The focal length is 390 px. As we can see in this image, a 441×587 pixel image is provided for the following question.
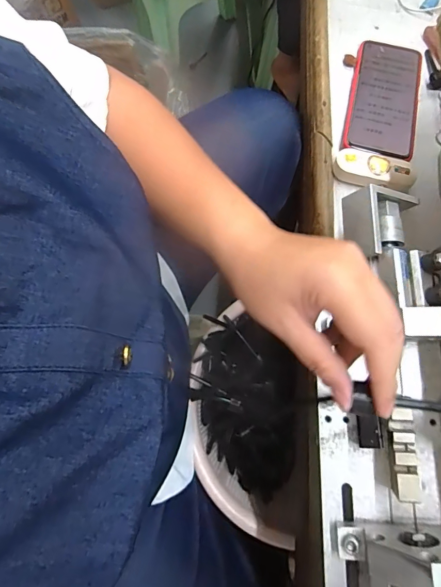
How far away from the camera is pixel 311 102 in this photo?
0.44 m

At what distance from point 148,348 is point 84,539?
0.326 feet

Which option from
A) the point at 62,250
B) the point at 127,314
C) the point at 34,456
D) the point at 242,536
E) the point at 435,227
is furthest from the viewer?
the point at 242,536

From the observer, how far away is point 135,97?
331 mm

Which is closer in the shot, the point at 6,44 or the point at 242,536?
the point at 6,44

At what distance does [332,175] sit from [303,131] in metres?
0.10

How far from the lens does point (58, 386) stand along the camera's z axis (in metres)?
0.22

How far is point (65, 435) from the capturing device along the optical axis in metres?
0.22

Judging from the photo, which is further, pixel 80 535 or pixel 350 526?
pixel 350 526

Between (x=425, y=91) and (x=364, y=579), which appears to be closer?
(x=364, y=579)

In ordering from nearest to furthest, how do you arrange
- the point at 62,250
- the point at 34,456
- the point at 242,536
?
the point at 34,456
the point at 62,250
the point at 242,536

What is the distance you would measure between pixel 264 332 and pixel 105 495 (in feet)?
1.13

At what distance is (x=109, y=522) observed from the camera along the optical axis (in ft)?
0.75

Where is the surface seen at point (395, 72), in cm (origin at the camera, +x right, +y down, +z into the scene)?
(21.0, -26.6, 41.6)

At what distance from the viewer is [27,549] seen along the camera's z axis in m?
0.20

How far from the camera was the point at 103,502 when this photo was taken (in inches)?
9.12

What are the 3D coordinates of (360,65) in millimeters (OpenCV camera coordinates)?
(170, -279, 424)

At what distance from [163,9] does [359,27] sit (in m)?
0.67

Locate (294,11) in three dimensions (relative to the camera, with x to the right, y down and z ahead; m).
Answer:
(0.154, -0.594, 0.725)

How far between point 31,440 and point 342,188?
0.35m

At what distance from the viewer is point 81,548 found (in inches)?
8.56

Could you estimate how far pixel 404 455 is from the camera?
302mm

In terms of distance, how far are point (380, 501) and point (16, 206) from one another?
333 mm
